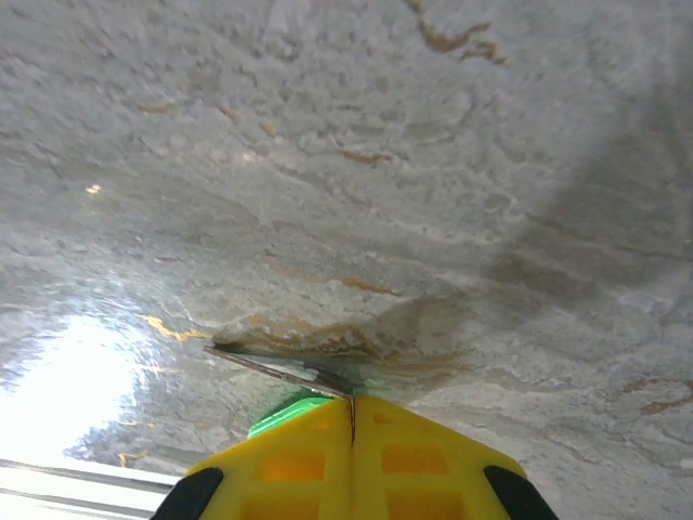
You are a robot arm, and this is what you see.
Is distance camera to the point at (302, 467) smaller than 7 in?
Yes.
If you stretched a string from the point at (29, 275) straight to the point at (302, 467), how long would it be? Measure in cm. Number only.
8.0
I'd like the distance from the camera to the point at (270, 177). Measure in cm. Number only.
7.4
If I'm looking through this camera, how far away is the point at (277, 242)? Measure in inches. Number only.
3.3
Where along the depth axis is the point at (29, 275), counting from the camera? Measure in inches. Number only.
3.9
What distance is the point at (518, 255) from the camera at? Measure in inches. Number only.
3.0
